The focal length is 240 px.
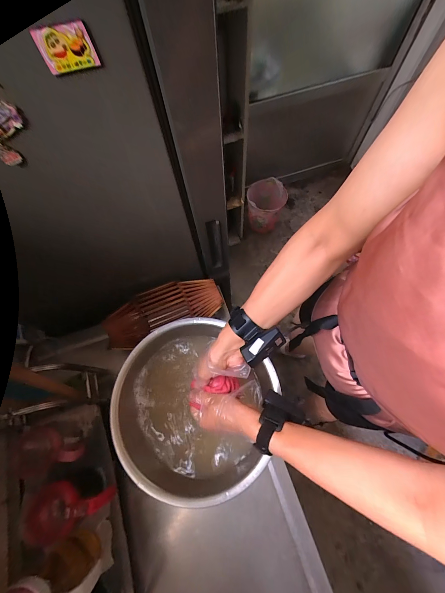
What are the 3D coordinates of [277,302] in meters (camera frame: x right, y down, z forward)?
(0.087, 0.010, 0.382)

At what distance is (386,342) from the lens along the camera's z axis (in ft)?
0.71

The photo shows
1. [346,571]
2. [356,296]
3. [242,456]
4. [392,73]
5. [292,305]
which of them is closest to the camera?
[356,296]

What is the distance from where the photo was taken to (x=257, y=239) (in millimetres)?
1856

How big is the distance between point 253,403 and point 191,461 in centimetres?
19.1

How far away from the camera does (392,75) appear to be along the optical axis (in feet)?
5.03

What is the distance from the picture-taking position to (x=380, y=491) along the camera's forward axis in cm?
26.0

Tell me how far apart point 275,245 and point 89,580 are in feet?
5.89

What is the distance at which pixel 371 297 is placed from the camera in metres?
0.23

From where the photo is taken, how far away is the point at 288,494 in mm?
516

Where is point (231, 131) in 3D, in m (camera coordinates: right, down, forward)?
(0.036, -0.678, 0.994)

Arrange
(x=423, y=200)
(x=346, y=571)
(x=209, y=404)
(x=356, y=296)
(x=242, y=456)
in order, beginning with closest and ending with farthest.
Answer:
(x=423, y=200) < (x=356, y=296) < (x=209, y=404) < (x=242, y=456) < (x=346, y=571)

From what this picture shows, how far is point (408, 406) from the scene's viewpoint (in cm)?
21.8

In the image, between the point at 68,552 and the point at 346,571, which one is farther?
the point at 346,571

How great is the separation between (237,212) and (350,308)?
1.57m

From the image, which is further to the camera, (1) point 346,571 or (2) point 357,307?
(1) point 346,571

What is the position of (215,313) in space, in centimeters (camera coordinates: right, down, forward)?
(-1.9, 4.4, 62.5)

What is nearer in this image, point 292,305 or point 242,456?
point 292,305

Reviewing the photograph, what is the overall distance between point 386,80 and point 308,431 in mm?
2201

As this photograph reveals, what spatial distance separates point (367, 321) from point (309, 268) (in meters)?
0.13

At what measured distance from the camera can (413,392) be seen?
202mm

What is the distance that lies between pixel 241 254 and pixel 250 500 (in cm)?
146.3

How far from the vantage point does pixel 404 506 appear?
242 millimetres
